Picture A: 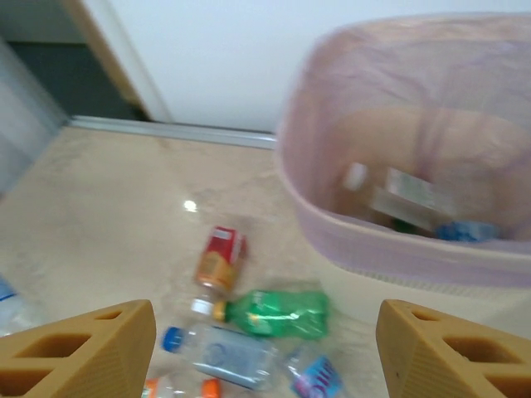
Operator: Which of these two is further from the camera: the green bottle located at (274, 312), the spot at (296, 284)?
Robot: spot at (296, 284)
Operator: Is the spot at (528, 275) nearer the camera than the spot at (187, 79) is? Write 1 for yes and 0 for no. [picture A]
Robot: 1
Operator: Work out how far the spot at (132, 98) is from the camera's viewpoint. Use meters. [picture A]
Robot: 0.834
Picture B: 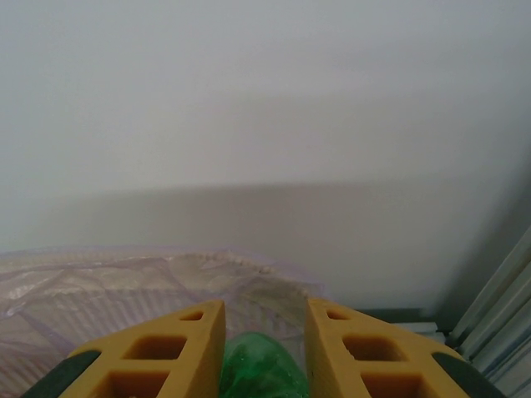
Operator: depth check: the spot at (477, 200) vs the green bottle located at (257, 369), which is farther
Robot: spot at (477, 200)
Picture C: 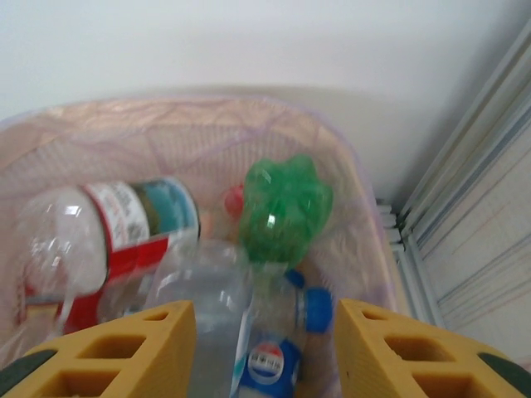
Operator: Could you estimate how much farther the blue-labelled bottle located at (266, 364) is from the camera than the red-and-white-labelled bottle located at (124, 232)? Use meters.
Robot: 0.059
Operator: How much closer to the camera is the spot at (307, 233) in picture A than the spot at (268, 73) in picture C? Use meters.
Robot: 0.148
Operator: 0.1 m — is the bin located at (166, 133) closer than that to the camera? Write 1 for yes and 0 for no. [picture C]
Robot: 0
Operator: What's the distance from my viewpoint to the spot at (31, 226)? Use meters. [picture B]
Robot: 0.373
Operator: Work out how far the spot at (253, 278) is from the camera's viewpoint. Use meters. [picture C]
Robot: 0.242
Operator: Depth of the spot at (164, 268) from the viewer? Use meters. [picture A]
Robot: 0.556
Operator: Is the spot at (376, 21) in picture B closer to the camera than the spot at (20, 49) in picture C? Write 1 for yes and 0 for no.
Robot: 1
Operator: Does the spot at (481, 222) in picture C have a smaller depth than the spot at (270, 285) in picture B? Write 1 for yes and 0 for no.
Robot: 0
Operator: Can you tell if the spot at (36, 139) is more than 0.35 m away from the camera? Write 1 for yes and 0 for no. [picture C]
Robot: 0
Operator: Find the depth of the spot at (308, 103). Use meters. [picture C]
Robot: 0.453
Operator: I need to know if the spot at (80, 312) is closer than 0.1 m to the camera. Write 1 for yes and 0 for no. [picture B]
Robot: 0
